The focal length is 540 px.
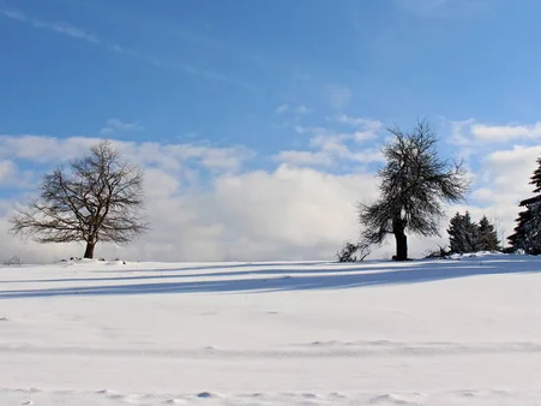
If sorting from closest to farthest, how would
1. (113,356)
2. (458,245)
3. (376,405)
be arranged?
(376,405), (113,356), (458,245)

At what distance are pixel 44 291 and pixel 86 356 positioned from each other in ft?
22.8

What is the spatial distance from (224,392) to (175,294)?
261 inches

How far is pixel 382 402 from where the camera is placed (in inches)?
173

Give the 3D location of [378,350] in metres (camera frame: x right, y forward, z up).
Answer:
(1.28, 6.32, -1.74)

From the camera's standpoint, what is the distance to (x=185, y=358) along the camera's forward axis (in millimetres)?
6057

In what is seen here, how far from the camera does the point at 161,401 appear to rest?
14.6ft

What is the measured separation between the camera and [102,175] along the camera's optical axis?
28571 mm

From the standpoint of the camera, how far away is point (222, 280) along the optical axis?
47.9 feet

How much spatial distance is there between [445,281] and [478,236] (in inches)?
1724

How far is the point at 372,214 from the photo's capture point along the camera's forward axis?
2928cm

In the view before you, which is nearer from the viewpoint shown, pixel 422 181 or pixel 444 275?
pixel 444 275

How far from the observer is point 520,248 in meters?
38.3

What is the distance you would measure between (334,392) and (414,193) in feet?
82.0

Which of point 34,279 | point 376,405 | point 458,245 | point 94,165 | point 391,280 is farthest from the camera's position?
point 458,245

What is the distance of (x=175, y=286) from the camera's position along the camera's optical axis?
1311cm

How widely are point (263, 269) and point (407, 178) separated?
511 inches

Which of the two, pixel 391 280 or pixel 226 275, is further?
pixel 226 275

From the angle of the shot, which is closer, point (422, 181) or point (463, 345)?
point (463, 345)

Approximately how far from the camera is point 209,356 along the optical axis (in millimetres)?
6155

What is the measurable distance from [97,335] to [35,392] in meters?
2.45

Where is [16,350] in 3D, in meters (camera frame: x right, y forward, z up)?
(-3.00, 6.44, -1.74)

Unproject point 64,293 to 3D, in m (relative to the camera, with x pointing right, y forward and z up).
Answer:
(-4.45, 11.74, -1.96)
